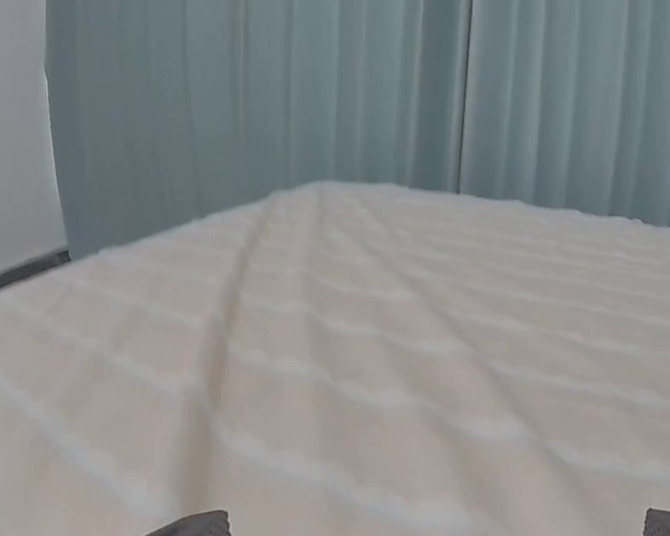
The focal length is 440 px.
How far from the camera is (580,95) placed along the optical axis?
0.95 metres

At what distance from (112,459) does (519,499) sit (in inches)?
8.33

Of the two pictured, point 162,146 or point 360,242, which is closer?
point 360,242

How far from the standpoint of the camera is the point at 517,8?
953mm

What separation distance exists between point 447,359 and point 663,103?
103.3cm

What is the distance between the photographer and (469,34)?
1.02m

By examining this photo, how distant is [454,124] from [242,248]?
76.5 cm

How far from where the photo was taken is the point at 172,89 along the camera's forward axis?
1.43 meters

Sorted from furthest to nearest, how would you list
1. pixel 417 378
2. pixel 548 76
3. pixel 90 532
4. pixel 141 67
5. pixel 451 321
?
pixel 141 67 > pixel 548 76 > pixel 451 321 > pixel 417 378 > pixel 90 532

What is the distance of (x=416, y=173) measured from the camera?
118.2 cm

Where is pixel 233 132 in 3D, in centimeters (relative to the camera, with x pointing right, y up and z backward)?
(-32.7, 42.2, -138.4)

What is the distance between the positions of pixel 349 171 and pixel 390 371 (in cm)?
103.1

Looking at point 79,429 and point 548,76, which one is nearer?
point 79,429

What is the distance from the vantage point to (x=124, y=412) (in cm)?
26.0

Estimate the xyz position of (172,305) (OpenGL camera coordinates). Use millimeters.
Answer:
(-153, -33, -415)

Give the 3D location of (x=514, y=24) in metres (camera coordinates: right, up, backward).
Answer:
(0.420, 0.622, -0.969)

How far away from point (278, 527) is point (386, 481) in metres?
0.06

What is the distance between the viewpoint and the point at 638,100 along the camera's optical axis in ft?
2.93

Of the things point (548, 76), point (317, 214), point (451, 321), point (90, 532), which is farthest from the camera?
point (548, 76)

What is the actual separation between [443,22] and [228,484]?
115.8cm

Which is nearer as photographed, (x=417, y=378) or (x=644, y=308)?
(x=417, y=378)

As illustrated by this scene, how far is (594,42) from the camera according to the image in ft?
2.95

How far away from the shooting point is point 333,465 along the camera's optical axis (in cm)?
21.3
